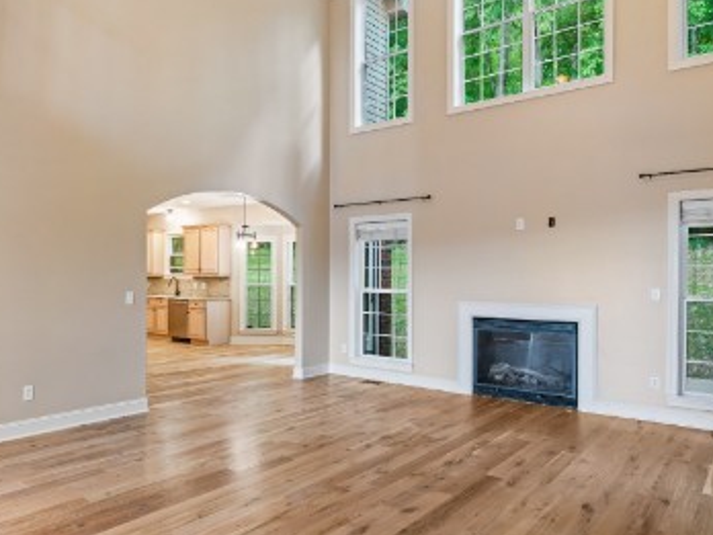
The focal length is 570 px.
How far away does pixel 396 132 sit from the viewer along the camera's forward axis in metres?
7.31

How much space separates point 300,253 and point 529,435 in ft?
12.0

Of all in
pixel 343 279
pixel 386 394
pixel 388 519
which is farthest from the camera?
pixel 343 279

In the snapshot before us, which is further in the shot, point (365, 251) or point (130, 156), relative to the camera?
point (365, 251)

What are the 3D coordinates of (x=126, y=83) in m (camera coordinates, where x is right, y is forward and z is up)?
(-2.21, 5.16, 1.77)

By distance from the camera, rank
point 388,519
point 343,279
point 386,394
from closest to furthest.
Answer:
point 388,519
point 386,394
point 343,279

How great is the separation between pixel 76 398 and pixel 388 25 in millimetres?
6070

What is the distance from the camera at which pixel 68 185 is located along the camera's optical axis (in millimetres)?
4664

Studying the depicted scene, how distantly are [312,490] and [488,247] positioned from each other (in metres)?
3.91

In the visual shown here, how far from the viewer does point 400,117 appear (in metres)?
7.41

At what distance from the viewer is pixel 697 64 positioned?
5635 millimetres

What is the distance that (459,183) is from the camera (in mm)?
6833

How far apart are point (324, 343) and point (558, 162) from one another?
11.9 feet

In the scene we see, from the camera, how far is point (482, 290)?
6.68 metres

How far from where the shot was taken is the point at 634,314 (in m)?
5.88

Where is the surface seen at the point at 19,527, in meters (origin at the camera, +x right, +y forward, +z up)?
(-1.80, 2.79, -1.39)

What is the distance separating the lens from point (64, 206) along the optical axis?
15.2 ft

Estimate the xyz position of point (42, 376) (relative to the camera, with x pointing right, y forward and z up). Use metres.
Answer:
(-2.68, 4.48, -0.93)

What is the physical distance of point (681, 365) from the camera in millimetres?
5684

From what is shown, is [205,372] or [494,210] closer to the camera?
[494,210]

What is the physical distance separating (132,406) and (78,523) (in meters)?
2.42

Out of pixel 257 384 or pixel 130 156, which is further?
pixel 257 384

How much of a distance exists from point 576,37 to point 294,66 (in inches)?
127
